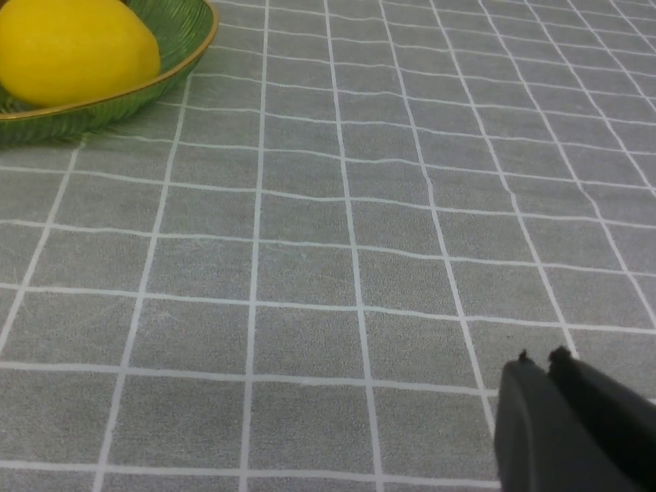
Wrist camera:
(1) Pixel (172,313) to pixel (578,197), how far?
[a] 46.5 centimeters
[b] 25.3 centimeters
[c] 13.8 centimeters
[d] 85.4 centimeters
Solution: [b] 25.3 centimeters
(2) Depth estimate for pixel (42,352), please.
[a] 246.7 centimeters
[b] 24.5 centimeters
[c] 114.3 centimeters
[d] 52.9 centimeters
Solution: [b] 24.5 centimeters
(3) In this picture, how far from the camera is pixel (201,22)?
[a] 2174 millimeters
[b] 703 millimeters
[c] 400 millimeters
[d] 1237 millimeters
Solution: [c] 400 millimeters
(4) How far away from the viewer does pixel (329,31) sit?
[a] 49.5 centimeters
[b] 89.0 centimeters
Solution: [a] 49.5 centimeters
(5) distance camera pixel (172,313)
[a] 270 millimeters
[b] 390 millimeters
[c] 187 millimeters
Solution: [a] 270 millimeters
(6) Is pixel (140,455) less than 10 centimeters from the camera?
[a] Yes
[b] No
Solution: [b] No
